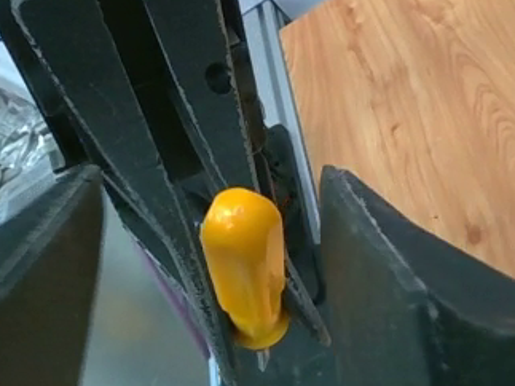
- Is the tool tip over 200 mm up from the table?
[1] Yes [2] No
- 1
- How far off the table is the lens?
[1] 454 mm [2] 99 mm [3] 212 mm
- 1
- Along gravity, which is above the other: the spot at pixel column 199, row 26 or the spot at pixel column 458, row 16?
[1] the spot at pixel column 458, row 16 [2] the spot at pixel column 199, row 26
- 2
